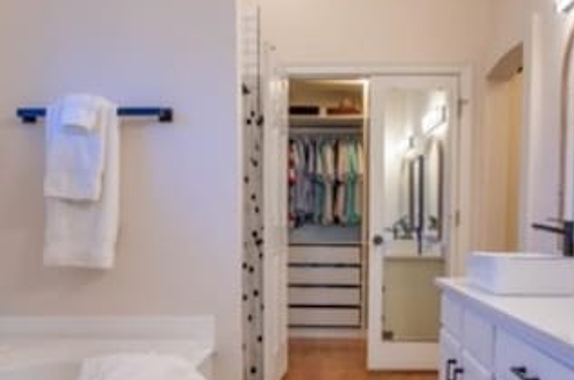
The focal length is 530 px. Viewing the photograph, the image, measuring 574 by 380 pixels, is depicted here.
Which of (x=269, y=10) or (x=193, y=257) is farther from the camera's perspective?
(x=269, y=10)

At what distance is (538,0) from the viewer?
2604 millimetres

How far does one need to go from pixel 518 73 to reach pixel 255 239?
78.7 inches

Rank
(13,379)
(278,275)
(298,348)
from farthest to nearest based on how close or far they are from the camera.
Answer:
(298,348)
(278,275)
(13,379)

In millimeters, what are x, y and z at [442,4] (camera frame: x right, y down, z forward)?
(1009, -1170, 3446)

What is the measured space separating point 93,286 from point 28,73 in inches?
36.5

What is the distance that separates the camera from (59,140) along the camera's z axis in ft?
7.15

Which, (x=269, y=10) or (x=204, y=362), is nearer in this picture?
(x=204, y=362)

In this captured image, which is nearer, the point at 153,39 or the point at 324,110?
the point at 153,39

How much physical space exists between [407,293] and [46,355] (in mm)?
2307

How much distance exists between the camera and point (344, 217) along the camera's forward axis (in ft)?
15.0

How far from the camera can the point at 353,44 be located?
138 inches

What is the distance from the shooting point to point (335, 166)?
4631 mm

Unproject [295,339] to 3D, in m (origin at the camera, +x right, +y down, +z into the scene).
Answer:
(0.08, 1.27, 4.38)

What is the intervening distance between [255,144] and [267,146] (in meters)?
0.09

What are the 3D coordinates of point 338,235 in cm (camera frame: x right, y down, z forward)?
(48, 42, 471)

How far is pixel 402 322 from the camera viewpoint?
3503 mm

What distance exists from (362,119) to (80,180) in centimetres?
290

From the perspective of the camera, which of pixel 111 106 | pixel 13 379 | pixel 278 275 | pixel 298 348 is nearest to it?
pixel 13 379

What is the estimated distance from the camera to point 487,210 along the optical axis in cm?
329

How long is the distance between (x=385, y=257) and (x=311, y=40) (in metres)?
1.50

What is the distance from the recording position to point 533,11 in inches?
104

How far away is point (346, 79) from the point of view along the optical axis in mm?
3570
